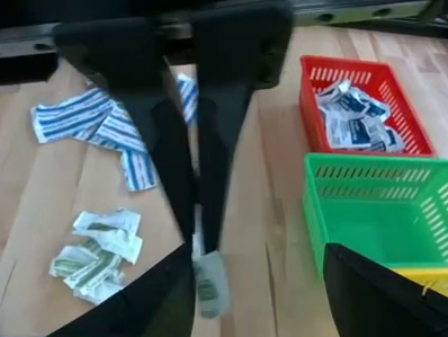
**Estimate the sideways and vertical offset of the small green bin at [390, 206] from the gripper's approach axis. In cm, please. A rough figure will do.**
Right 15 cm and down 8 cm

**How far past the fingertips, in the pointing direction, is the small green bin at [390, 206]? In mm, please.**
257 mm

